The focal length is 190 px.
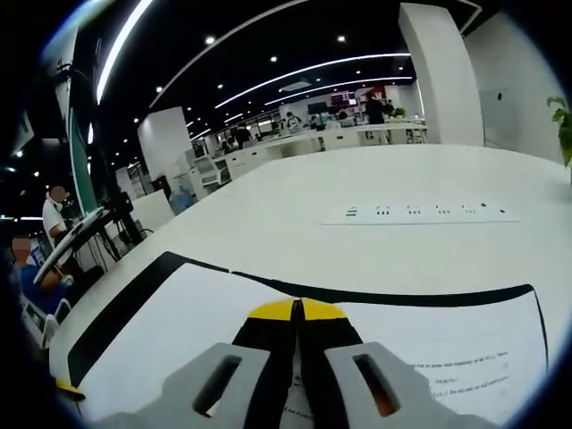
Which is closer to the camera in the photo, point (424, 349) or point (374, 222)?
point (424, 349)

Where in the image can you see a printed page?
(465,366)

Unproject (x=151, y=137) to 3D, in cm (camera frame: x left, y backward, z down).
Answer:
(331.4, -315.8, -192.3)

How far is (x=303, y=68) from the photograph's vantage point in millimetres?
3644

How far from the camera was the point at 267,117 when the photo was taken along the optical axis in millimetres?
4989

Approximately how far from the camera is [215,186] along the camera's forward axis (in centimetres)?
291.6

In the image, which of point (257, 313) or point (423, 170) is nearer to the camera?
point (257, 313)

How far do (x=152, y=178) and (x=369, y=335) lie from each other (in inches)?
206.41

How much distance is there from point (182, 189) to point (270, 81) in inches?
140.82

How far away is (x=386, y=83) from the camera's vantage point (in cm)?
428.0

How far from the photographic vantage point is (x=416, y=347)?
6.7cm

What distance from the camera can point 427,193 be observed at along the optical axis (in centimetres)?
23.2

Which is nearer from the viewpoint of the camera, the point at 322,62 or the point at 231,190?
the point at 231,190

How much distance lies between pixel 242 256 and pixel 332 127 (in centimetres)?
314.5

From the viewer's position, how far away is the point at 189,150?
3214mm

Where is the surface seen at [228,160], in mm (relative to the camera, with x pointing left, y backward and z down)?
(942, -2517, -855)

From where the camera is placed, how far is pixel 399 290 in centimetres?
11.6

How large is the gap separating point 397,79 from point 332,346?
684.3cm

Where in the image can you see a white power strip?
[420, 214]
